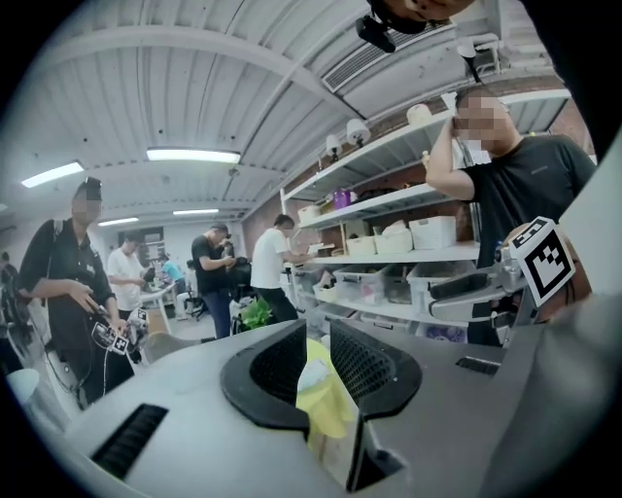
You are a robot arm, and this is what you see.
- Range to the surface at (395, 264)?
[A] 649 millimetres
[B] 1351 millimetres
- B
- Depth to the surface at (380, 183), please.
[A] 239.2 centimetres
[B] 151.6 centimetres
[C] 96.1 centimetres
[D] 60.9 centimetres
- B
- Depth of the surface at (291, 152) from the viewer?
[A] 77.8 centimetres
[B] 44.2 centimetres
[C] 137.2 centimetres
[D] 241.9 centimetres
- D
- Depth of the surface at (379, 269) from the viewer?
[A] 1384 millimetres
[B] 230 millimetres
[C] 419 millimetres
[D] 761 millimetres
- A
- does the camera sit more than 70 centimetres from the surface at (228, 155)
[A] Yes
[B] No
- A
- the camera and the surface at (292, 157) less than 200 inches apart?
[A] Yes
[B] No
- A
